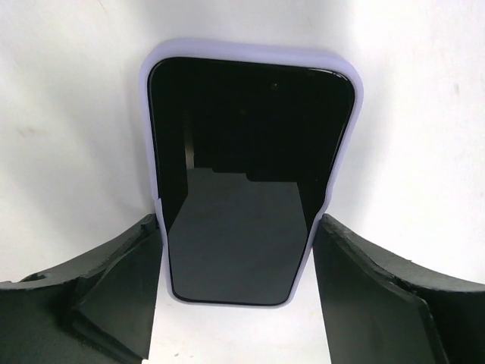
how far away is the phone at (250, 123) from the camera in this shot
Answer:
Approx. 4.0in.
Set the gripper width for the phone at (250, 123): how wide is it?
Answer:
Approx. 2.9in.
